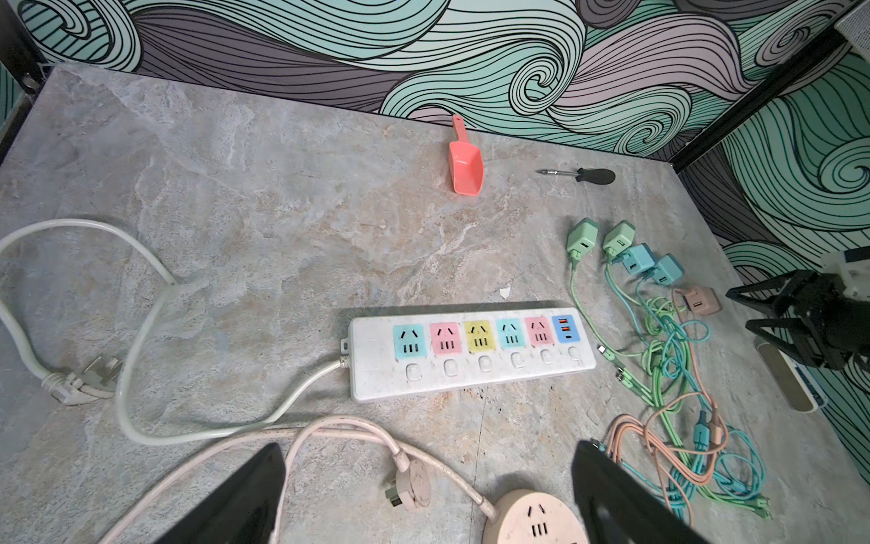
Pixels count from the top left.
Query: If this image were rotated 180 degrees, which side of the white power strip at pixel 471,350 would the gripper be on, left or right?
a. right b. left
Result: a. right
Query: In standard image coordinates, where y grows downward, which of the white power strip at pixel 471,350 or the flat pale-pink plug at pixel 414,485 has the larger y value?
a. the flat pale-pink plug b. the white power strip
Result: a. the flat pale-pink plug
